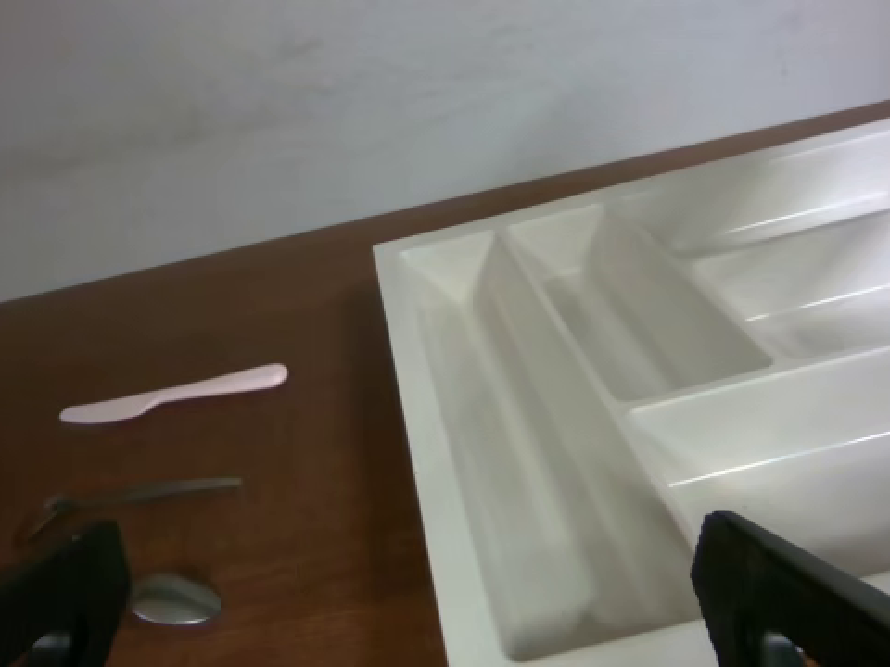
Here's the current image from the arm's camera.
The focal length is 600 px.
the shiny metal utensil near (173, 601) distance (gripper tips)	9.3 inches
